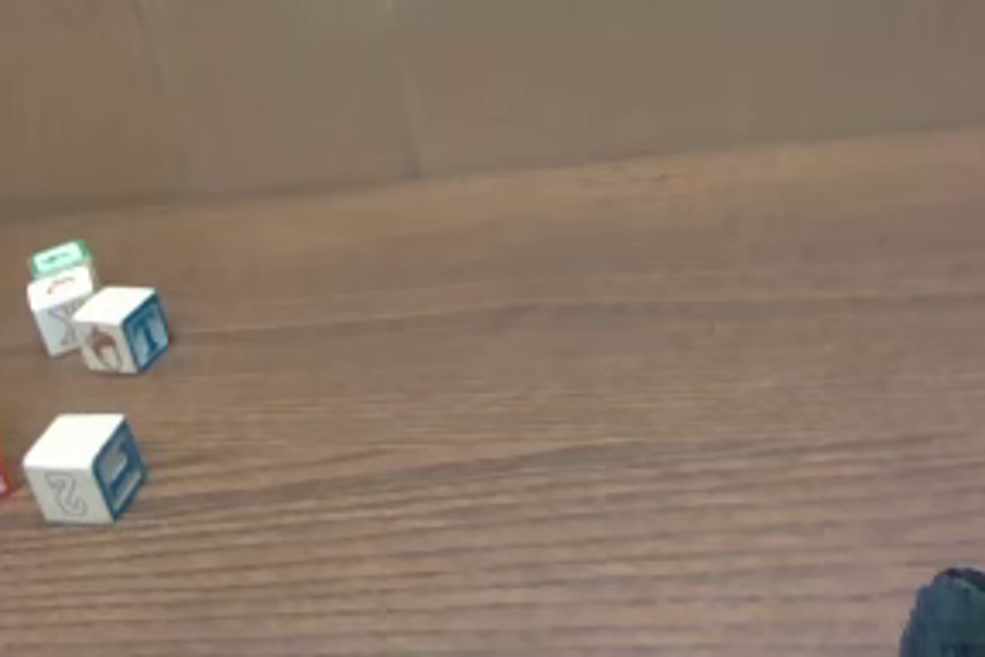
the bird cube at <87, 473> depth value (cm) = 41
width across the bird cube at <87, 473> (cm) = 5
